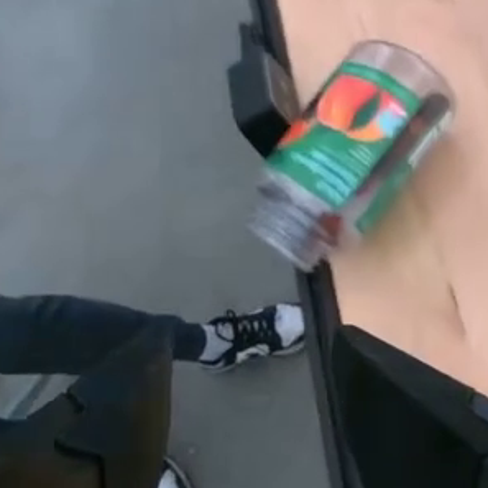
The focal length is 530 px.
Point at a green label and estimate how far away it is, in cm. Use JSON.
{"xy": [334, 143], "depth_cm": 24.5}
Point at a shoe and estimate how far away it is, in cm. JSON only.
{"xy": [262, 332], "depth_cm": 116.3}
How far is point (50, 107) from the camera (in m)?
1.91
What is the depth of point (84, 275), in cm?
151.9
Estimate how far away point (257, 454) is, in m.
1.12
